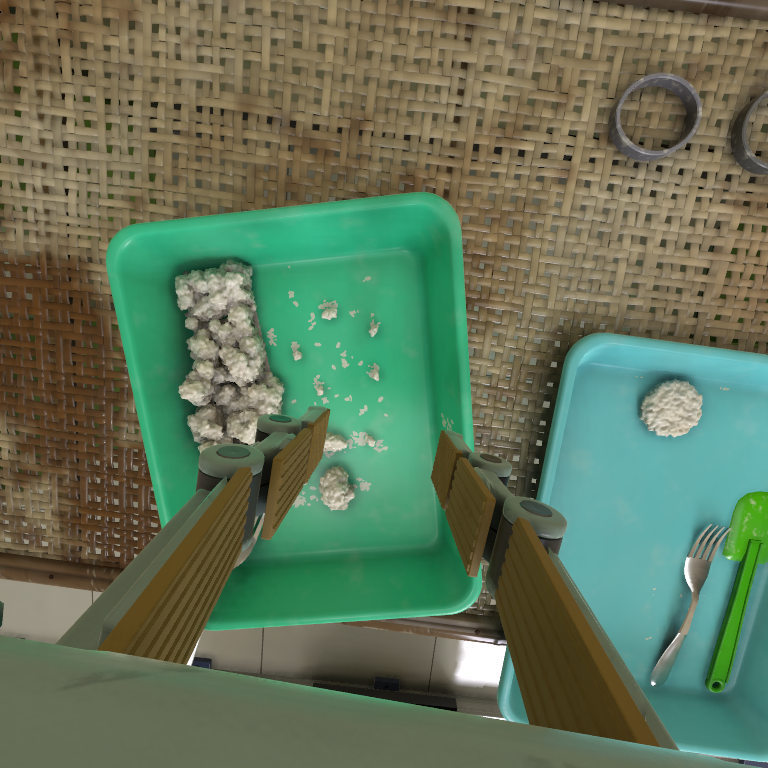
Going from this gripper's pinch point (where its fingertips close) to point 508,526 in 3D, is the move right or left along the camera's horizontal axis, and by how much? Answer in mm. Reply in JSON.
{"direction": "right", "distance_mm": 45}

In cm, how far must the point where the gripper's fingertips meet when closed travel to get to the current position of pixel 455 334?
11.4

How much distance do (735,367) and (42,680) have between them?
1.368 ft

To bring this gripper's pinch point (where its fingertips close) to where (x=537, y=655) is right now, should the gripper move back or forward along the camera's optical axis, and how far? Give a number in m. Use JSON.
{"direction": "back", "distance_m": 0.112}

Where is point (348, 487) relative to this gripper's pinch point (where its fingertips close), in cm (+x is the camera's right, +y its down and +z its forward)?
(-3.1, 5.5, 12.7)

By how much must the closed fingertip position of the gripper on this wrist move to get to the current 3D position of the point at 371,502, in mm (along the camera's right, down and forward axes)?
(-10, 74, 142)

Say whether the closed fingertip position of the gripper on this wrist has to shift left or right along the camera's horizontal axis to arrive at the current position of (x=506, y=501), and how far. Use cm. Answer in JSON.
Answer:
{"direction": "right", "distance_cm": 4.6}

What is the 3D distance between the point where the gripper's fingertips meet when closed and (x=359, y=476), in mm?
148

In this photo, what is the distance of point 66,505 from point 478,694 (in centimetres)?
94.7

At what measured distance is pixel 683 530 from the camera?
1.118ft

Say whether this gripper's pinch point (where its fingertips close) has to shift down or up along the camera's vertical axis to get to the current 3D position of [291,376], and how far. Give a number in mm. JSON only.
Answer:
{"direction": "up", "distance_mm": 48}

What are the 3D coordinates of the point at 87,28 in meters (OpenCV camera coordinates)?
(-0.246, -0.295, 0.290)

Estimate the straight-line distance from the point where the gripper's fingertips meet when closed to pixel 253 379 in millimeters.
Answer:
159

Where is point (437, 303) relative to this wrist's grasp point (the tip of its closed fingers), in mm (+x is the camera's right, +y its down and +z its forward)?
(45, -106, 87)

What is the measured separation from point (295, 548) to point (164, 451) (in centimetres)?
15.5

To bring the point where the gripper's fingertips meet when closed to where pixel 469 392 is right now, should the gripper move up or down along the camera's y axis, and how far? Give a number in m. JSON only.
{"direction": "up", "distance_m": 0.034}

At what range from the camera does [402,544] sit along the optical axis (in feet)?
1.130

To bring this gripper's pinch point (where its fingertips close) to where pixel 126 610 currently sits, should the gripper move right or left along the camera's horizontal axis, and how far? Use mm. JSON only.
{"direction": "left", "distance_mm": 40}

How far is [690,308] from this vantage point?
1.034ft

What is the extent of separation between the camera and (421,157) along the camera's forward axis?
300 millimetres
